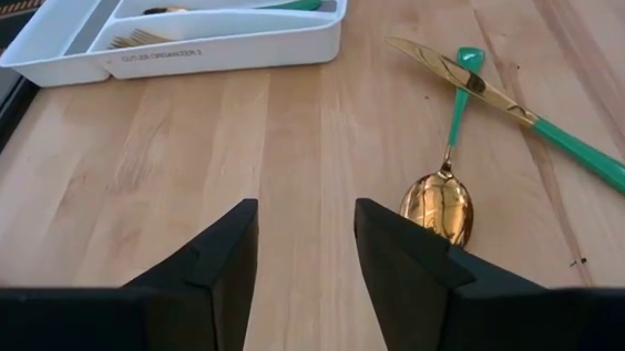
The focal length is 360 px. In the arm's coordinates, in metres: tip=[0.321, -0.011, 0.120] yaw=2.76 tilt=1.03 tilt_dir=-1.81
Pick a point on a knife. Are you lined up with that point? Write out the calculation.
Knife: at (472, 83)
Where the gripper would land, going straight down: (348, 319)
Offset right in the image ~ 0.112 m
Offset up in the image ~ 0.150 m
Image right, in the arm's axes = (cos(yaw), sin(yaw)) = (cos(2.76), sin(2.76)) = (-0.928, 0.372)
Image up, in the arm's axes = (-sin(yaw), cos(yaw)) = (-0.372, -0.928)
Move = offset right * image right + offset up * image up = 0.112 * (-0.928, 0.372) + 0.150 * (-0.372, -0.928) = (-0.160, -0.098) m
Goal = tip + move = (0.321, -0.011) + (-0.160, -0.098) = (0.161, -0.109) m
Distance to move = sqrt((-0.160)**2 + (-0.098)**2) = 0.188 m
Lined up (within 0.02 m)? 0.188 >= 0.02, so no
